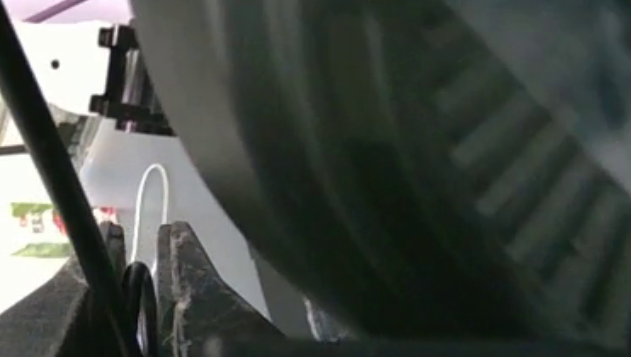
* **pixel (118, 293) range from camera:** 10.7 centimetres
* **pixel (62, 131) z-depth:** 111.1 centimetres
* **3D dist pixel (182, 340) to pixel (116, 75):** 44.7 centimetres
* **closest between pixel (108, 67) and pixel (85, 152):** pixel (108, 67)
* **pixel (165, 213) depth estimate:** 76.1 centimetres
